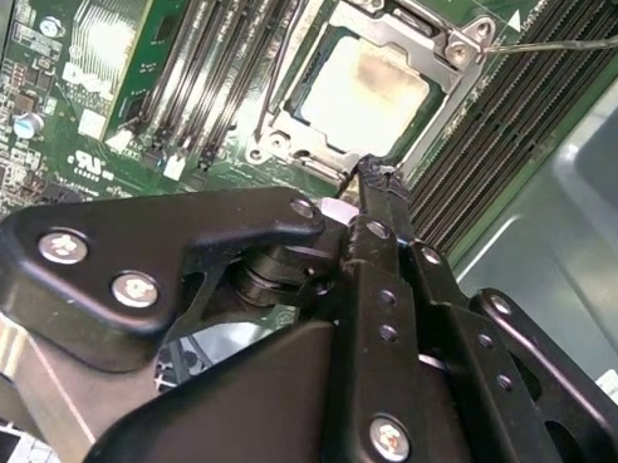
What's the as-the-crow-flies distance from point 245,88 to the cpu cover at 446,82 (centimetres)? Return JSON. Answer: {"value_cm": 8.3}
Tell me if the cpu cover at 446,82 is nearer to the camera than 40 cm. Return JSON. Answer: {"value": true}
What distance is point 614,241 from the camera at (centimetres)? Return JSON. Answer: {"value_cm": 17.6}
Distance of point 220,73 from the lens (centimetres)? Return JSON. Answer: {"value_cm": 20.4}
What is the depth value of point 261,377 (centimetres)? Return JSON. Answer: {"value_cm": 7.2}
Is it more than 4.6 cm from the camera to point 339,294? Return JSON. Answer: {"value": true}
